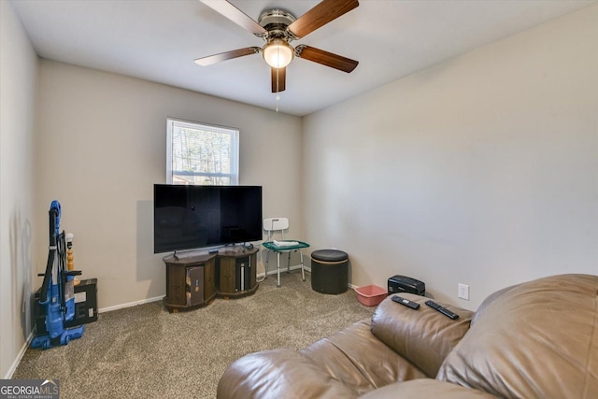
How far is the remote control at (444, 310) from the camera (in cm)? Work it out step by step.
Edges: (426, 301), (458, 319)
Actual span across the line of sight ≈ 18.6 cm
Span in the image = √((458 - 426)² + (319 - 301)²) = 37 px
Focal length ≈ 250 px
Distance = focal length × actual span / span in the image = 250 × 18.6 / 37 = 125.7 cm
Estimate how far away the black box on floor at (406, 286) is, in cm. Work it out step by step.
Edges: (387, 285), (425, 286)
Actual span across the line of sight ≈ 40.0 cm
Span in the image = √((425 - 387)² + (286 - 285)²) = 38 px
Distance = focal length × actual span / span in the image = 250 × 40.0 / 38 = 263.2 cm
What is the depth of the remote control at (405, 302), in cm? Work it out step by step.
Edges: (391, 296), (419, 308)
Actual span across the line of sight ≈ 16.8 cm
Span in the image = √((419 - 391)² + (308 - 296)²) = 30 px
Distance = focal length × actual span / span in the image = 250 × 16.8 / 30 = 140.0 cm
